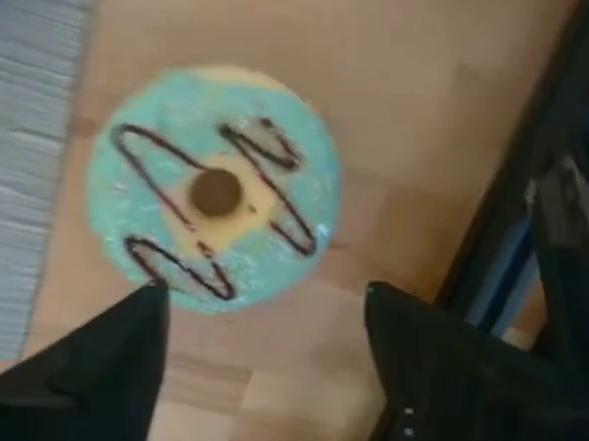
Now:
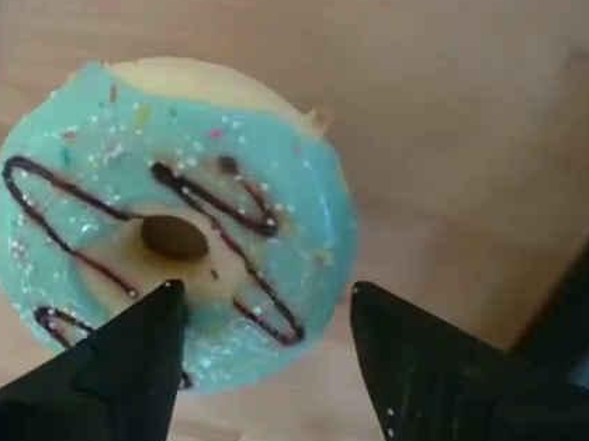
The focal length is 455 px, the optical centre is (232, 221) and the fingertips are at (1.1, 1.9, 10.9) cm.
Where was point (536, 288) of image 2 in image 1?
[454, 230]
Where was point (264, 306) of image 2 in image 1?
[290, 225]
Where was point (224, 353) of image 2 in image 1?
[260, 265]
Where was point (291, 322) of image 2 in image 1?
[308, 234]
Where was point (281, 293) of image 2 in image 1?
[301, 213]
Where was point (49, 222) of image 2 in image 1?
[144, 168]
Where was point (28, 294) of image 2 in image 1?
[122, 225]
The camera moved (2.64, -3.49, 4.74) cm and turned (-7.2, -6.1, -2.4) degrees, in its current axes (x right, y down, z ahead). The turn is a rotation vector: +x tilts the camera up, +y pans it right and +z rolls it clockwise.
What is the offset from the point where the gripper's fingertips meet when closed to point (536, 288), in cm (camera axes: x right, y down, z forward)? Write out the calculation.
Same point in image 1: (454, 230)
Lens distortion: small
Corrected for the turn = (454, 230) rotated by (7.2, 6.1, 2.4) degrees = (519, 182)
Shift in y = 182 - 288 = -106 px
Pixels from centre = 182 - 221 = -39 px
Depth = (focal length · move down - pixels from centre · move ahead) / shift = (455 · (-3.49) - (-39) · 4.74) / (-106) = (-1587.95 - (-184.86)) / (-106) = -1403.09 / (-106) = 13.2 cm
Right of the camera = (x - centre x) · depth / focal length = (536 - 232) · 13.2 / 455 = 8.8 cm
Down from the camera = (y - centre y) · depth / focal length = (288 - 221) · 13.2 / 455 = 1.9 cm
From the fingertips = (right, down, depth) - fingertips = (8.8, 1.9, 13.2) - (1.1, 1.9, 10.9) = (7.7, 0.0, 2.3) cm
If I closed now, would that point be between the fingertips? no
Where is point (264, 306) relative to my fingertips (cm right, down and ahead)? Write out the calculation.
Same point in image 1: (290, 225)
Lens distortion: small
Corrected for the turn = (290, 225) rotated by (7.2, 6.1, 2.4) degrees = (342, 171)
Shift in y = 171 - 306 = -135 px
Pixels from centre = 171 - 221 = -50 px
Depth = (focal length · move down - pixels from centre · move ahead) / shift = (455 · (-3.49) - (-50) · 4.74) / (-135) = (-1587.95 - (-237)) / (-135) = -1350.95 / (-135) = 10.0 cm
Right of the camera = (x - centre x) · depth / focal length = (264 - 232) · 10.0 / 455 = 0.7 cm
Down from the camera = (y - centre y) · depth / focal length = (306 - 221) · 10.0 / 455 = 1.9 cm
From the fingertips = (right, down, depth) - fingertips = (0.7, 1.9, 10.0) - (1.1, 1.9, 10.9) = (-0.4, 0.0, -0.9) cm
If I closed now, would that point be between the fingertips? yes
